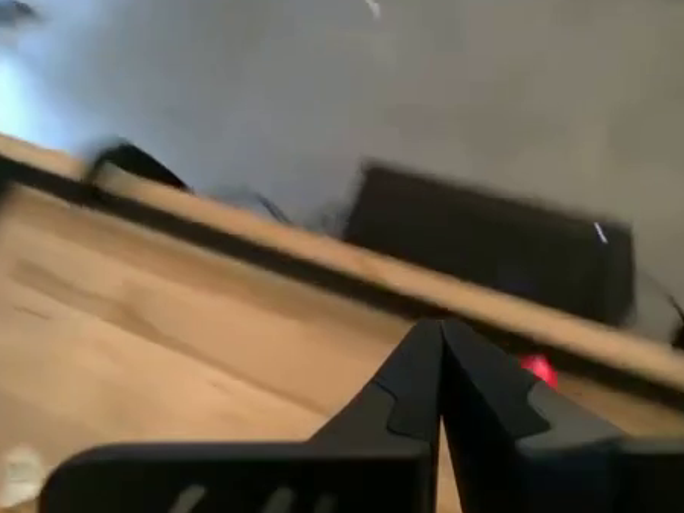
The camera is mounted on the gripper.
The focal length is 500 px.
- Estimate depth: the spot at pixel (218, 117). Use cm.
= 148
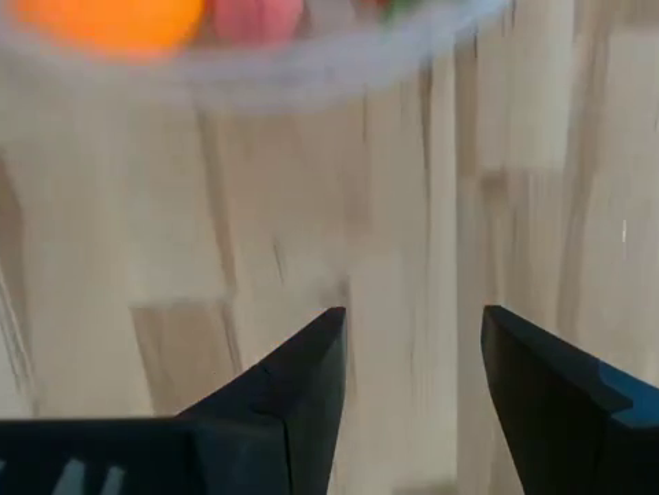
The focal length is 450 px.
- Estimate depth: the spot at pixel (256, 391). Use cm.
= 7
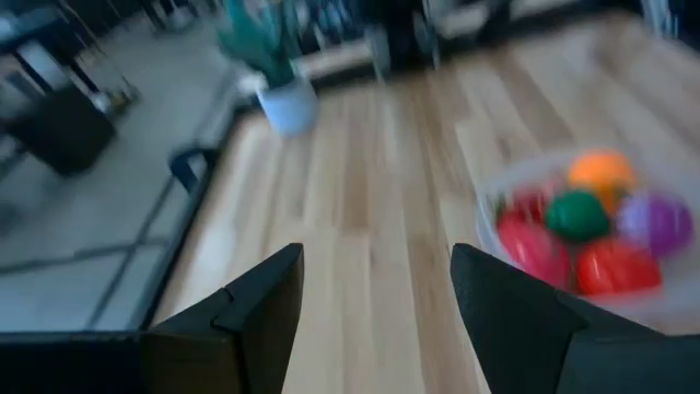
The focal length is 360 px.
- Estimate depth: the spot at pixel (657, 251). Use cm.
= 29
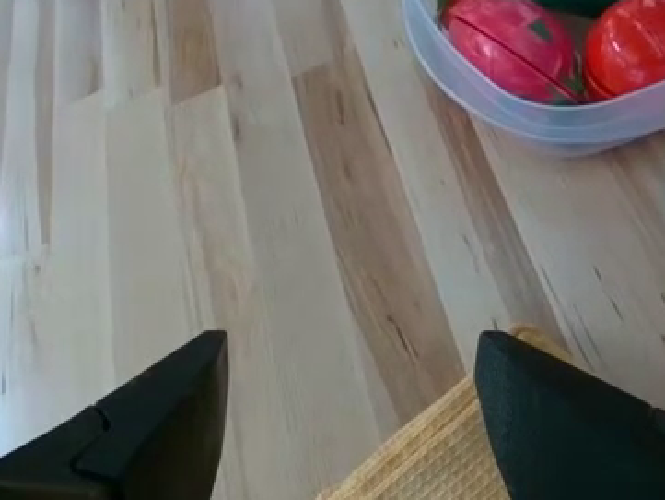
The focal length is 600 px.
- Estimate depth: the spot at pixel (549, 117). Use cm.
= 27
